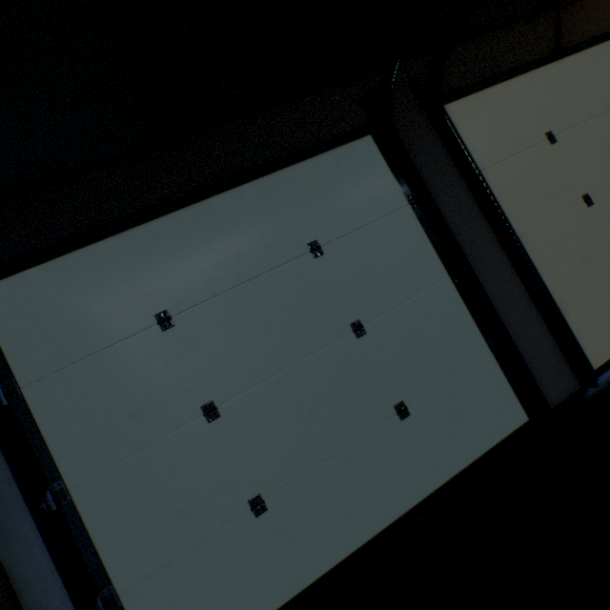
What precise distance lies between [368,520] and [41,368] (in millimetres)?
1788

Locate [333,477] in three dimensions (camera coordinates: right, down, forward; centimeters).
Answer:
(15, 91, 160)

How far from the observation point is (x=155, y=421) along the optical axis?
149 cm

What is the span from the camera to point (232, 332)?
1.61 metres

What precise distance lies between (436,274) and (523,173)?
3.39ft

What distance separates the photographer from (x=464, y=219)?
2000 mm

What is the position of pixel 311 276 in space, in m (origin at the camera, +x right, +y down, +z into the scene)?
(0.04, -0.16, 1.73)

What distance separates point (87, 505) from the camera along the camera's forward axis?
1.39 metres

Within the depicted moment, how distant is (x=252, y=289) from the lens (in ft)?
5.46

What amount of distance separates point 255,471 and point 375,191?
1722mm

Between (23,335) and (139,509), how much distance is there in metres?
0.99

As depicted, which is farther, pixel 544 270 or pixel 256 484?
pixel 544 270

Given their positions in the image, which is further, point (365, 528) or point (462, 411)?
point (462, 411)

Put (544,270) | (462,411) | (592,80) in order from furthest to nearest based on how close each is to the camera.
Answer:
(592,80) > (544,270) > (462,411)

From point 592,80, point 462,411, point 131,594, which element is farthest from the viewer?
point 592,80

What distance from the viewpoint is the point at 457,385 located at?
1797 millimetres

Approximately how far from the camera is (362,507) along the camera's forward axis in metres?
1.60

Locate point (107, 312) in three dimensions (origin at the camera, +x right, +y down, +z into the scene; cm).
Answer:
(-99, 4, 152)

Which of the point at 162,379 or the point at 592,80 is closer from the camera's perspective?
the point at 162,379

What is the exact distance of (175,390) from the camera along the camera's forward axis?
1.53 meters

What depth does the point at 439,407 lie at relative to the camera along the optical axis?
1758 millimetres

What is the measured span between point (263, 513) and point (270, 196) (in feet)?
5.50

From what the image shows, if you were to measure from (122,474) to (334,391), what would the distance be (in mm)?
1091
